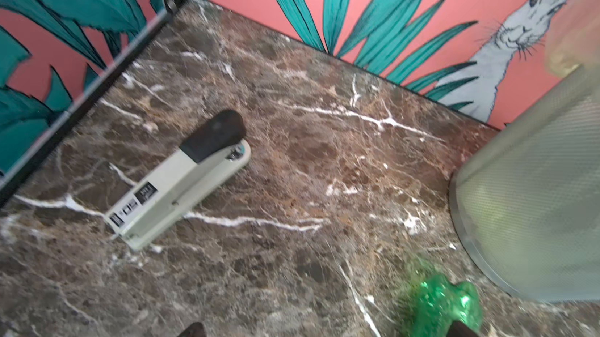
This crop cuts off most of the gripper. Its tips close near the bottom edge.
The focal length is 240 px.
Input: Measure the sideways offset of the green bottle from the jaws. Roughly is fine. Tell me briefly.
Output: Roughly 12cm to the right.
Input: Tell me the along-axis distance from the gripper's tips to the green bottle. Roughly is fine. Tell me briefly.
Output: Roughly 10cm.
